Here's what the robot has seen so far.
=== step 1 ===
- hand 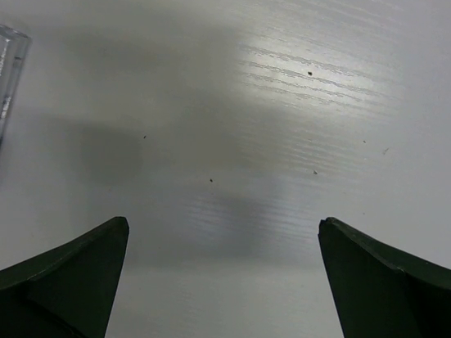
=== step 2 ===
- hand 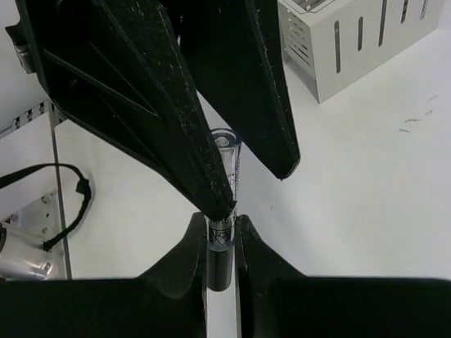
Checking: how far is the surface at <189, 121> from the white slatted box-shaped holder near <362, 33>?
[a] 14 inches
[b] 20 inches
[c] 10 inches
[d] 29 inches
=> a
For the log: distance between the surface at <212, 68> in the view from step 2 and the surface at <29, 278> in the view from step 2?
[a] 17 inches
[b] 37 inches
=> a
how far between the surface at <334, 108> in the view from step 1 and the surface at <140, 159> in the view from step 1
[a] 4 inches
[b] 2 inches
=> a
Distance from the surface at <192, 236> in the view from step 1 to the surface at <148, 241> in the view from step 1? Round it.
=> 1 inch
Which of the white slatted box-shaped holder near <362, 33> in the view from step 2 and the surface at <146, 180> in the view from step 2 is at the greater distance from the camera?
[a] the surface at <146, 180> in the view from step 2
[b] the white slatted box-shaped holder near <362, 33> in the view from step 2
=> a
